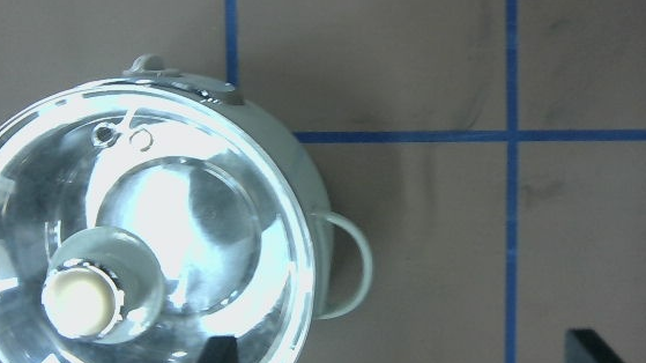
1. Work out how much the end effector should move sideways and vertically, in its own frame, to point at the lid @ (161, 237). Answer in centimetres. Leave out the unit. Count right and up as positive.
-16.3, -3.5
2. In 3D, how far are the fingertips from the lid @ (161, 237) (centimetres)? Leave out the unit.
29.8
